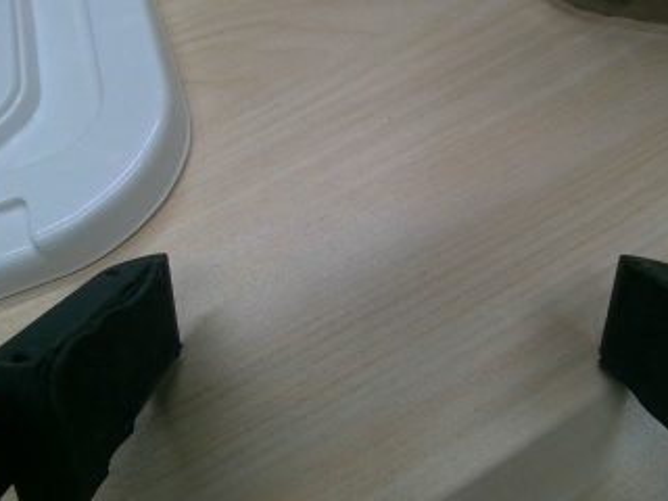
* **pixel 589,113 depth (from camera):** 13 cm.
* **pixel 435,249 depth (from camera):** 11 cm.
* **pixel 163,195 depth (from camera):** 12 cm.
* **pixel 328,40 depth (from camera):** 14 cm.
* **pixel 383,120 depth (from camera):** 13 cm.
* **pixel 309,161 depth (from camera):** 12 cm.
